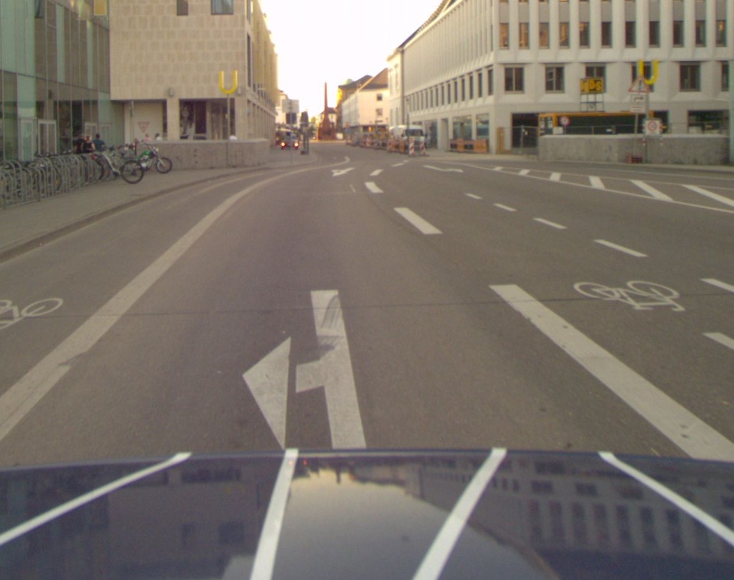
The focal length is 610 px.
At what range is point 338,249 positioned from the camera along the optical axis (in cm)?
845

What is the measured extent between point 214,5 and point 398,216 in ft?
118

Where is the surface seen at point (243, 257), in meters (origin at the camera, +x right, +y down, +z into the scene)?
(-1.66, -0.43, 8.07)

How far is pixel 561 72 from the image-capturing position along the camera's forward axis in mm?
49463

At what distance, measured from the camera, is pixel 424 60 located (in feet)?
220

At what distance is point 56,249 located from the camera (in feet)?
28.8

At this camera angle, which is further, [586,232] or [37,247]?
[586,232]

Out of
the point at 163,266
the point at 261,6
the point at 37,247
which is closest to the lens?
the point at 163,266

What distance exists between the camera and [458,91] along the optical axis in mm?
53231

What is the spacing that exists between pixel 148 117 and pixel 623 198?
3972cm

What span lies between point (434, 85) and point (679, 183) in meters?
49.0

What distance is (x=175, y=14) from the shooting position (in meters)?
39.4

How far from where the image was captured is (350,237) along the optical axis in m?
9.24

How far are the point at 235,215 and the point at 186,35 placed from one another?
34079 mm

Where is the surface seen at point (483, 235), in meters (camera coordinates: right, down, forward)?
(1.63, -0.83, 9.23)

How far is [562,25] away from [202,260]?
42.8m

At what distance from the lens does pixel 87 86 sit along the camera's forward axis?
131 feet

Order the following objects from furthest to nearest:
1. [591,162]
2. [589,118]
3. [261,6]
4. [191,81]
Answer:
[261,6] > [191,81] > [589,118] > [591,162]

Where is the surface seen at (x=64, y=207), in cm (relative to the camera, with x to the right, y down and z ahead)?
(-678, -175, 1293)

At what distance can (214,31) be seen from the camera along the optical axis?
40037mm

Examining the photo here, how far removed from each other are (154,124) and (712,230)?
4259 centimetres

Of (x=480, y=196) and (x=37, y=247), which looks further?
(x=480, y=196)

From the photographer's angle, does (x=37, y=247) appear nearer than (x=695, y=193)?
Yes
